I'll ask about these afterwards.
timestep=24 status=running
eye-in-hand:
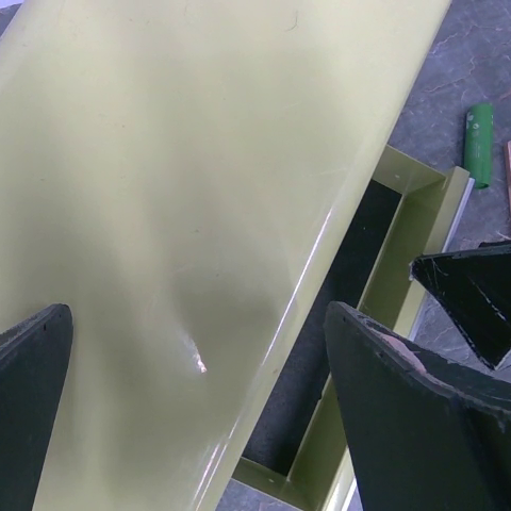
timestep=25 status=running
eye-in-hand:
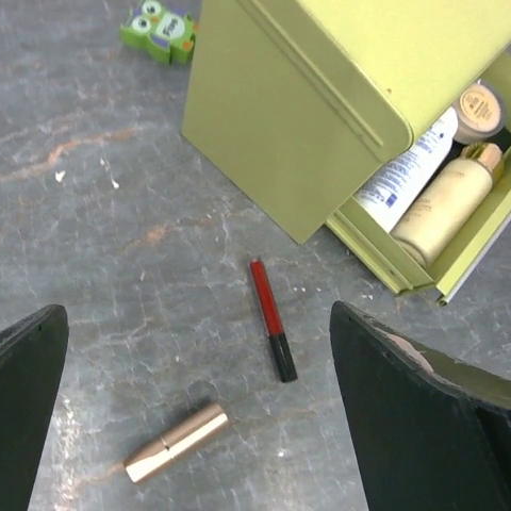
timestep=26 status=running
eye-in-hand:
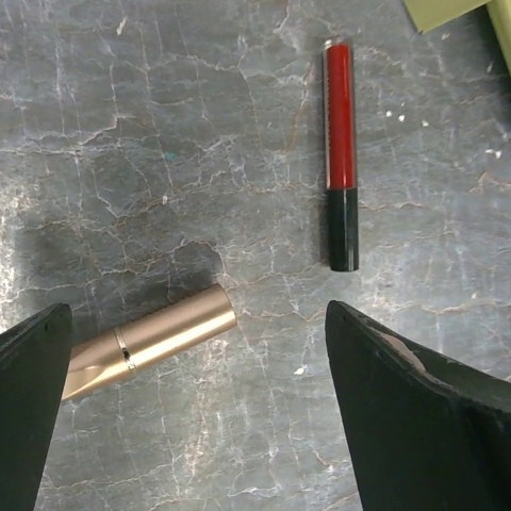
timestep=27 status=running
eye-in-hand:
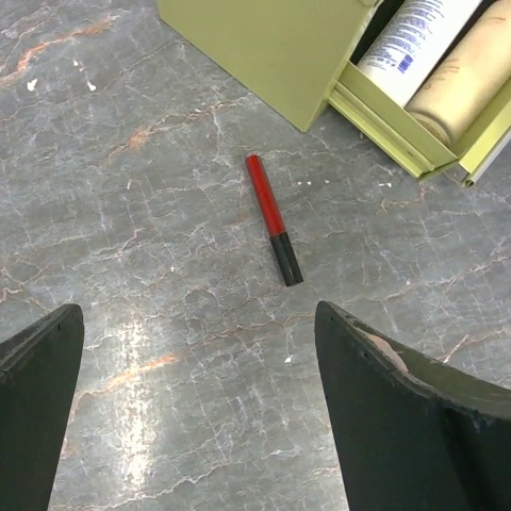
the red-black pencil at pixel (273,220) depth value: 33.3 cm
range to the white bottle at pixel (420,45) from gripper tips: 25.9 cm
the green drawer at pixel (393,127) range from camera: 30.6 cm
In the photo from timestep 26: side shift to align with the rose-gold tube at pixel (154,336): Left: 1.8 cm
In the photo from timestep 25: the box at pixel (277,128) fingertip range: 20.3 cm
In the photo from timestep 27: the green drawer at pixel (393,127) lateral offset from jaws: Right: 13.0 cm
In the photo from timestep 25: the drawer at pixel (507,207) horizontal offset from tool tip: Right: 24.7 cm
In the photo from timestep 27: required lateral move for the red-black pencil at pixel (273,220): Right
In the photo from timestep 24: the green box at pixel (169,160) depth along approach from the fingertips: 4.9 cm
